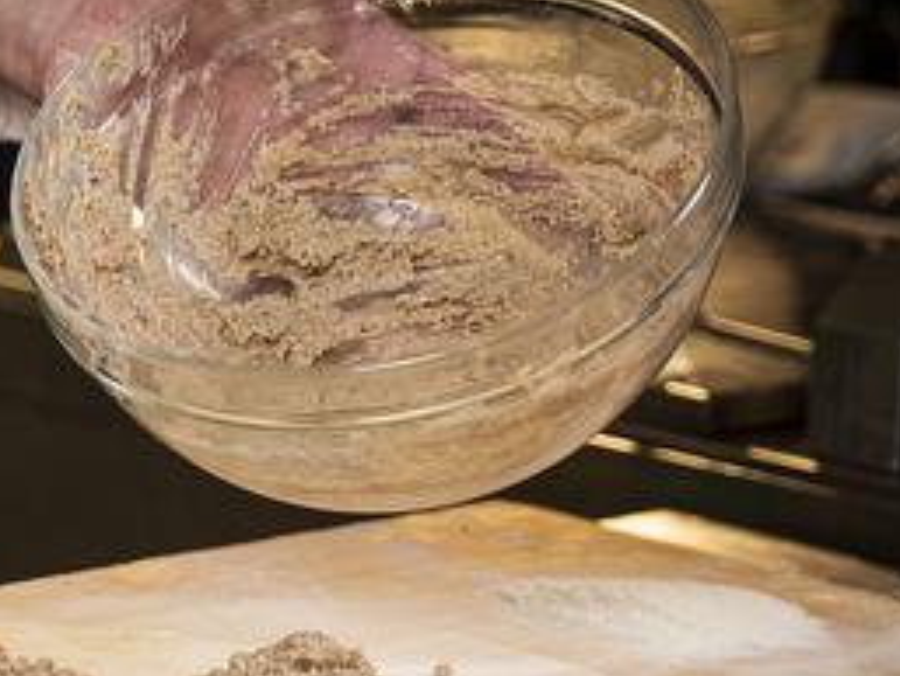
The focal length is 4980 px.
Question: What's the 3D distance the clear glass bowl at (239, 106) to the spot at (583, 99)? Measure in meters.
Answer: 0.096 m

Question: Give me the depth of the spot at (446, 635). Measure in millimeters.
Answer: 1373 mm

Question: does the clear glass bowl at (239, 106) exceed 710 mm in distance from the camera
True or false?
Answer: true

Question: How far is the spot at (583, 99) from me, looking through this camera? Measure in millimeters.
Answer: 1390 mm

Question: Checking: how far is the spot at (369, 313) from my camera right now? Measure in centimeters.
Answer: 135.2 cm

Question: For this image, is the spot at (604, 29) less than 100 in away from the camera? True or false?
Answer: true

